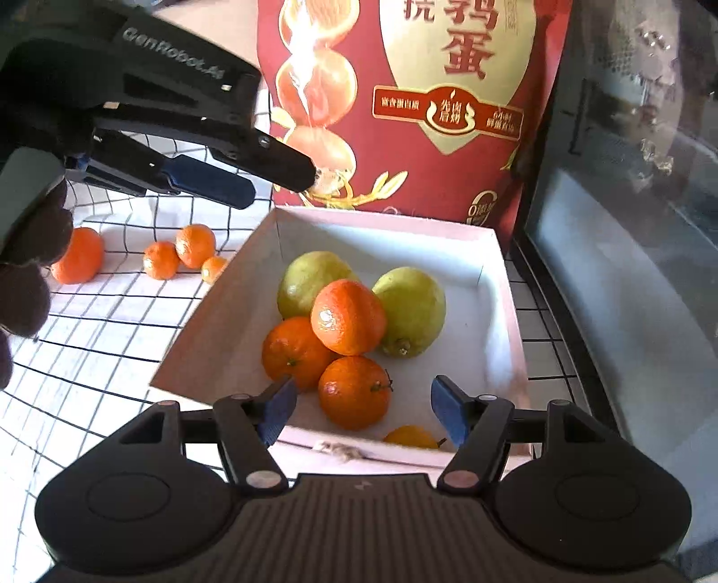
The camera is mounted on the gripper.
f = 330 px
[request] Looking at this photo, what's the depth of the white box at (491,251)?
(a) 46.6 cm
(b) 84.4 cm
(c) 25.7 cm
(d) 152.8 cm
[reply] c
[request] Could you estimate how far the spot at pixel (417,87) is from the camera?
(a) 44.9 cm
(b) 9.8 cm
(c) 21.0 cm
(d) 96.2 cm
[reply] c
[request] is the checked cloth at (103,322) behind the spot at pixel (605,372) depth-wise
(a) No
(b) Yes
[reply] b
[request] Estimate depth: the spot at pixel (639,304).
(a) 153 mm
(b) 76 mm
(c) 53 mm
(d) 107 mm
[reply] a
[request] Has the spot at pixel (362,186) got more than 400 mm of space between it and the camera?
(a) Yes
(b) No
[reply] b
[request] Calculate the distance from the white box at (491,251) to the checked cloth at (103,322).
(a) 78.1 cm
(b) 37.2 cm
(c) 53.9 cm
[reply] b
